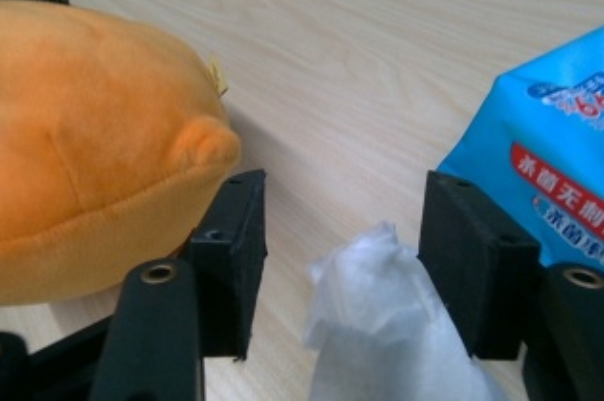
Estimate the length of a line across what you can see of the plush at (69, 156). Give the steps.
Physical size ≈ 10.5 cm
Edge pixels: (69, 6), (69, 296)
Size in pixels = 296 - 6 = 290 px
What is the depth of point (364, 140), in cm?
21.7
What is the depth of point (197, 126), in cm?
14.5
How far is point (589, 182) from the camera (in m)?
0.118
